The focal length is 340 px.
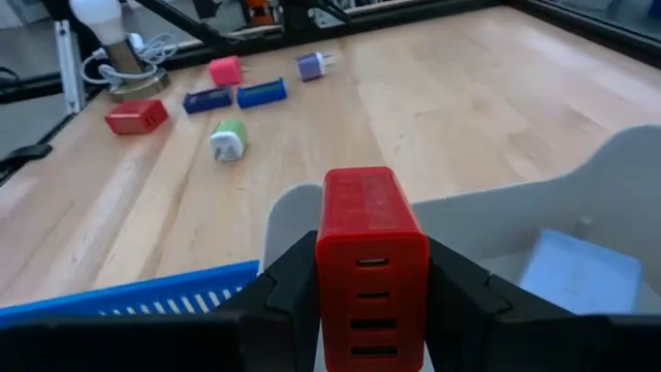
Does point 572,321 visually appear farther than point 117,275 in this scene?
No

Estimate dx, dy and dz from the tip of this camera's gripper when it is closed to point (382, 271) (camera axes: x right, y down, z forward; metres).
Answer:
(0.002, 0.001, -0.028)

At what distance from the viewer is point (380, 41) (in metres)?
0.539

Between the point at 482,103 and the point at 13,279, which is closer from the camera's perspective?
the point at 13,279

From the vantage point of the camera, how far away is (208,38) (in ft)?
1.880

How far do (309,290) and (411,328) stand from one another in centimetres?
3.1

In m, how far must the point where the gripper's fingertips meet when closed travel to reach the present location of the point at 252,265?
0.073

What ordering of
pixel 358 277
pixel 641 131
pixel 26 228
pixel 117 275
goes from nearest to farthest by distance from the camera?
pixel 358 277, pixel 641 131, pixel 117 275, pixel 26 228

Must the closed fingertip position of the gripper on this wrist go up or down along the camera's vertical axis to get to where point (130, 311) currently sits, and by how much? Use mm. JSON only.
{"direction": "down", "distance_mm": 42}

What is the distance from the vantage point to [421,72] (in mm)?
426

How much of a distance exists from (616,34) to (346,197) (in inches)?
18.49

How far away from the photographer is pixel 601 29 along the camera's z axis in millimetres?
404

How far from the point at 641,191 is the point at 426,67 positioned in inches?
12.48

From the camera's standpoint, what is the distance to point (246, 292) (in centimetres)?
6.6

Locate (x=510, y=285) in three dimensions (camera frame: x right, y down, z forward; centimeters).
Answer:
(3.7, 2.0, 6.8)

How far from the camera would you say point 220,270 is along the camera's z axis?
162 mm

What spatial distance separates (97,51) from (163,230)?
45.6 cm

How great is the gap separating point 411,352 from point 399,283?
0.070 ft

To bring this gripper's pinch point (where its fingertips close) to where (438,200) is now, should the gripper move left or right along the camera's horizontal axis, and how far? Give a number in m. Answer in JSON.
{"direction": "right", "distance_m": 0.044}

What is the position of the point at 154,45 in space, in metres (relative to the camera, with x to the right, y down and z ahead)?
(-0.313, -0.251, 0.585)

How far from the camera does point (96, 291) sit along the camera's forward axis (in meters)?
0.164

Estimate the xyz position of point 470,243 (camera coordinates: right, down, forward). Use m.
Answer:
(0.079, 0.031, 0.192)

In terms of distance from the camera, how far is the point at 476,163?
10.82 inches

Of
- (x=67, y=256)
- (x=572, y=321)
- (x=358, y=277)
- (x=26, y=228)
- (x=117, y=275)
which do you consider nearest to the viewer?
(x=572, y=321)

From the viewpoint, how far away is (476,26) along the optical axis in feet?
1.731

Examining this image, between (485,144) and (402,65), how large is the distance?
0.209 m
